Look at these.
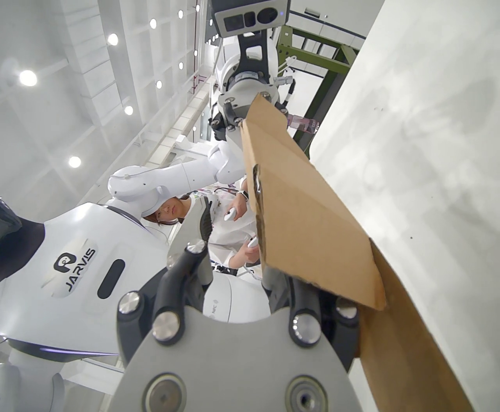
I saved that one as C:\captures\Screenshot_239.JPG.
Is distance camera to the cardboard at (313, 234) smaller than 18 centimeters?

Yep.

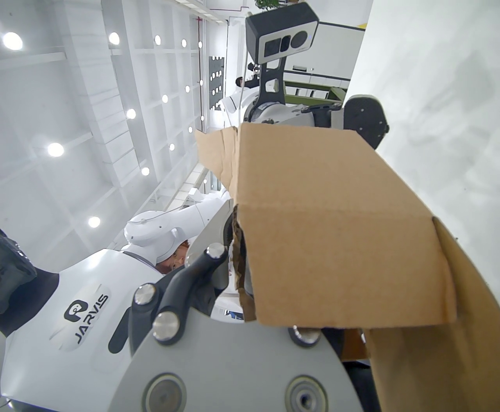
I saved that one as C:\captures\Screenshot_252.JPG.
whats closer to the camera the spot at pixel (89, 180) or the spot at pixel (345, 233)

The spot at pixel (345, 233).

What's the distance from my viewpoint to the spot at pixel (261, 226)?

Approximately 6.4 centimeters.

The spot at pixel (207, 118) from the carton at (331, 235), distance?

Approximately 732.3 centimeters.

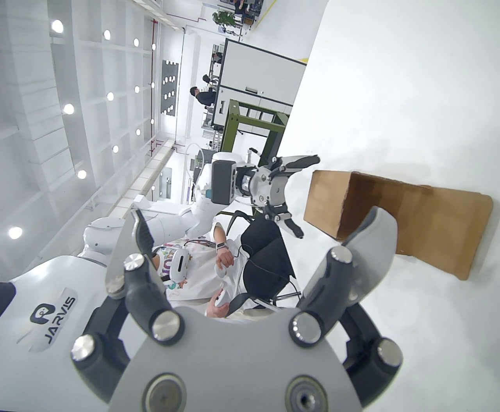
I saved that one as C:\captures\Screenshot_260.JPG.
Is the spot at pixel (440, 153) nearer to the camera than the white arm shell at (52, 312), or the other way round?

The spot at pixel (440, 153).

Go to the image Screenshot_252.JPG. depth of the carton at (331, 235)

Approximately 6.4 centimeters.

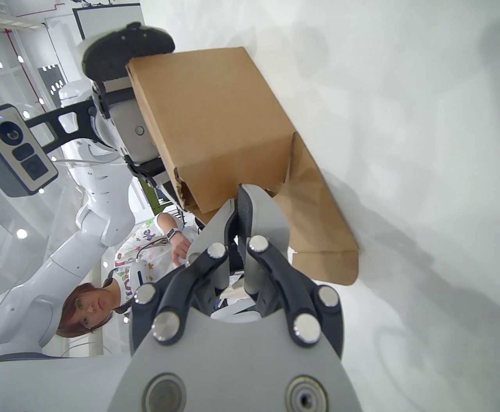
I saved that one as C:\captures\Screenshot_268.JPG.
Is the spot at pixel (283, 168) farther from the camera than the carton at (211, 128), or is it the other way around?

The spot at pixel (283, 168).

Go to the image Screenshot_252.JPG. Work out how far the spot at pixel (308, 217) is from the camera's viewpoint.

Approximately 6.6 centimeters.

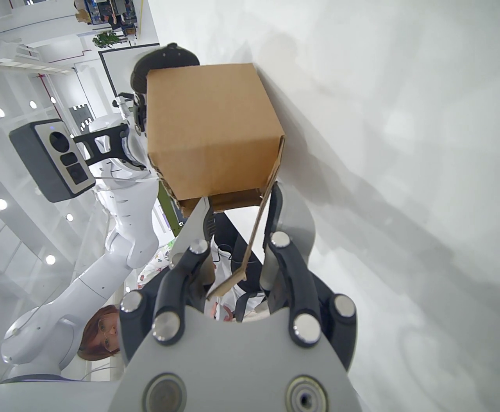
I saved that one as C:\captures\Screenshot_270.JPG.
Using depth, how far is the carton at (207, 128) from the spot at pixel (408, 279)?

Approximately 13.8 centimeters.

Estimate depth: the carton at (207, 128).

Approximately 10.4 centimeters.

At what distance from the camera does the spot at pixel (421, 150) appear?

Approximately 6.8 centimeters.

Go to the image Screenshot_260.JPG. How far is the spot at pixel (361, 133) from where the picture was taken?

Approximately 29.8 centimeters.

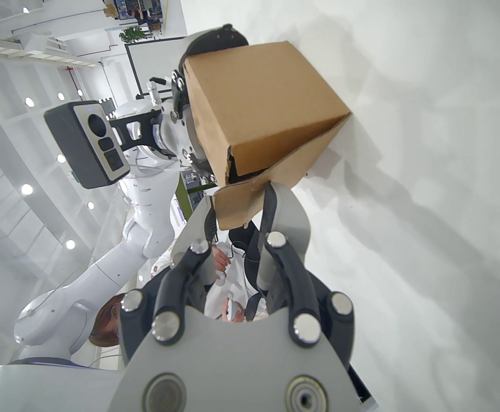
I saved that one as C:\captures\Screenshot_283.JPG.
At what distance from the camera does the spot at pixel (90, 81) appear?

Approximately 526.2 centimeters.

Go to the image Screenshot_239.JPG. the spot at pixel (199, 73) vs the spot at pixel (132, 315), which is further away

The spot at pixel (199, 73).

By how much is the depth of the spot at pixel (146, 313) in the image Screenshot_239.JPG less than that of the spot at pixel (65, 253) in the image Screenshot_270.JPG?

419.5 centimeters.

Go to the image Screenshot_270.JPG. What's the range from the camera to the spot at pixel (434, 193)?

Approximately 6.9 centimeters.

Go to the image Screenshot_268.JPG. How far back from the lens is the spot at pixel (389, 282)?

Approximately 9.4 centimeters.

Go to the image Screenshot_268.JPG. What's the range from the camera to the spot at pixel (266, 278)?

Approximately 7.7 centimeters.

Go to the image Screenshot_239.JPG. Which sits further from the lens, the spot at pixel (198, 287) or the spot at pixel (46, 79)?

The spot at pixel (46, 79).

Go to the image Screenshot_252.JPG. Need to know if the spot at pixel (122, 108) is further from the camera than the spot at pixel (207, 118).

Nope.

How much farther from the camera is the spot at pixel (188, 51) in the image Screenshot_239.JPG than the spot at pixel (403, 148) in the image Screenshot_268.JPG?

558.8 centimeters.

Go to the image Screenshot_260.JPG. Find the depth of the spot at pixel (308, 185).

Approximately 44.0 centimeters.

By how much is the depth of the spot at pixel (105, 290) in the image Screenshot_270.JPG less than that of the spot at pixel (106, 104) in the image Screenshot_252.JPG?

337.3 centimeters.

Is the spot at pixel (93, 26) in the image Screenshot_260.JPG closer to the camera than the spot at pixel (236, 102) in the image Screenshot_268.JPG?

Nope.

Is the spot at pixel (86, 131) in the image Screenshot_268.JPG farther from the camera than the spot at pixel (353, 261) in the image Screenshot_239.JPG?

Yep.

